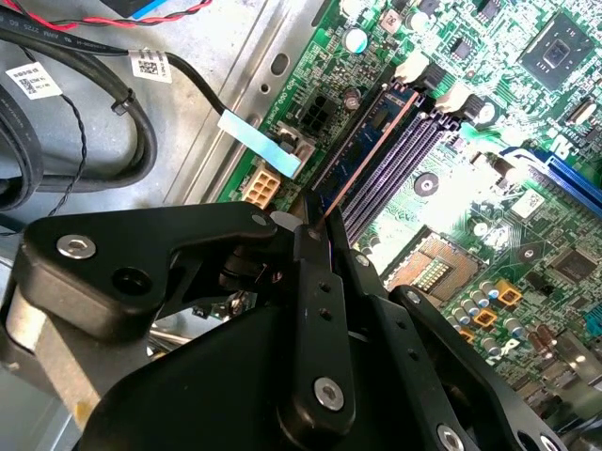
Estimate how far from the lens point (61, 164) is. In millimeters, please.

176

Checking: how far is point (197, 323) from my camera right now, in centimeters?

22.4

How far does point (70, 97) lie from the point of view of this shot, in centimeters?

16.2

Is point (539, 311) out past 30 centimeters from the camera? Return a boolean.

false

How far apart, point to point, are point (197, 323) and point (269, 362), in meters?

0.166

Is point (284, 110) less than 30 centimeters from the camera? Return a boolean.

true

